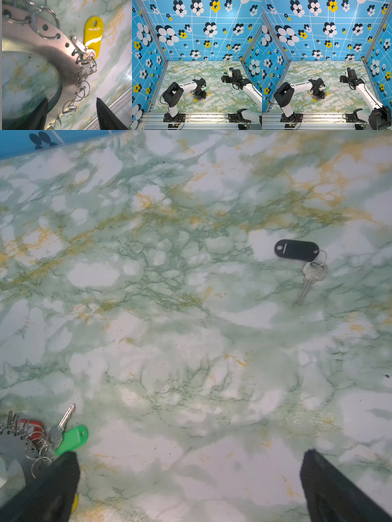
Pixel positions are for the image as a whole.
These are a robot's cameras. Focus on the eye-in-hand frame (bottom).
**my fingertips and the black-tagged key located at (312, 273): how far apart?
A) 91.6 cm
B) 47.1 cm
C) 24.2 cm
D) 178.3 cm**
C) 24.2 cm

